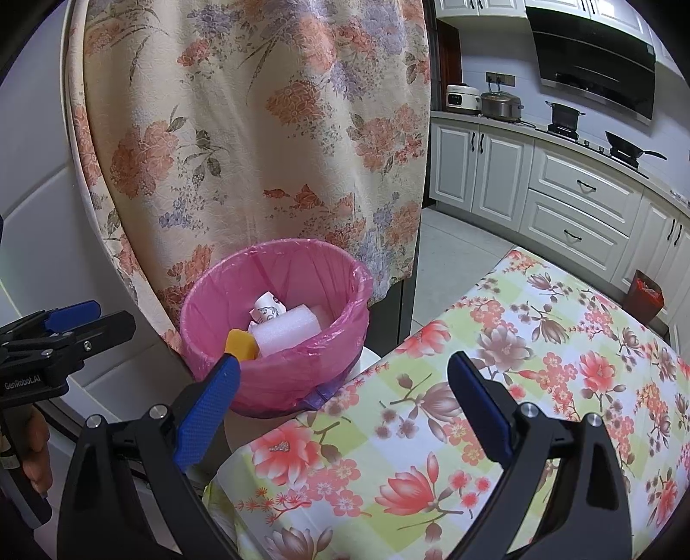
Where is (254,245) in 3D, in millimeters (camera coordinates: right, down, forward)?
(-139, -59, 396)

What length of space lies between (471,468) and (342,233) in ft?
1.325

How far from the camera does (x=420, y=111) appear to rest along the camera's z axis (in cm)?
48.8

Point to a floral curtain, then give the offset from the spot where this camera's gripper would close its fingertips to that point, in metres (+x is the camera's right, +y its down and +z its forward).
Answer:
(258, 129), offset (-0.127, -0.265, 0.202)

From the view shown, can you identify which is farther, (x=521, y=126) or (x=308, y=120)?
(x=521, y=126)

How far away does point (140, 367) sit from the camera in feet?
1.094

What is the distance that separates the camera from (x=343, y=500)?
185mm

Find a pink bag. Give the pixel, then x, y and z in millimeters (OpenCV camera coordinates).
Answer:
(298, 374), at (-41, 84, 230)

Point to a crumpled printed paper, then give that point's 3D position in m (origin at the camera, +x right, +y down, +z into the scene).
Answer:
(268, 308), at (-0.118, 0.039, 0.403)

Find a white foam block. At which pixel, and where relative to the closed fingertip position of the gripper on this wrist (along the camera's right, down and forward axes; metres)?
[286,331], offset (-0.072, 0.023, 0.191)

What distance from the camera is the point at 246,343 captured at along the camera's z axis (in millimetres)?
364

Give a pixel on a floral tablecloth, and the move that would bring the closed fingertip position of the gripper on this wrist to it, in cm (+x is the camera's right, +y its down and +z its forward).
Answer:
[546,381], offset (25.0, 8.5, 11.3)

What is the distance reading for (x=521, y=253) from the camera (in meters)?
0.450

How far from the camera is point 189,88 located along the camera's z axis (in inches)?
9.33

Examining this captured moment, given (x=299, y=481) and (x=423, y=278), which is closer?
(x=299, y=481)

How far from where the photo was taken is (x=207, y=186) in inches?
13.02

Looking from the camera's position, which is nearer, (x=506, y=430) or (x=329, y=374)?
(x=506, y=430)

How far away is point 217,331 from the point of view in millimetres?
368

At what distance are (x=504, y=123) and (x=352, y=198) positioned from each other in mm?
1440

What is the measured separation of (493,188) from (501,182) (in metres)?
0.081

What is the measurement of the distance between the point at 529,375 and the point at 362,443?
217mm

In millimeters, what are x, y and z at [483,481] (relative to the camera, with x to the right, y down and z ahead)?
(134, 190, 175)

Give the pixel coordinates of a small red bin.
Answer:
(644, 293)
